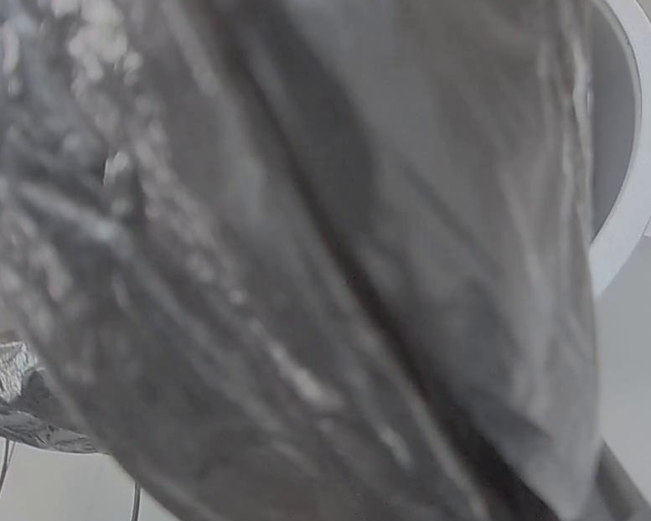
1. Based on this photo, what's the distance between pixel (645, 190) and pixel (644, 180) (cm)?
0.3 centimeters
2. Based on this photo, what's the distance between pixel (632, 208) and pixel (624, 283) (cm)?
24.6 centimeters
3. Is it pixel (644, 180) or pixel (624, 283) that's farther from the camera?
pixel (624, 283)
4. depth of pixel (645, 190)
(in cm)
10.6 centimeters
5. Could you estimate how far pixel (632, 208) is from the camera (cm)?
10.9 centimeters
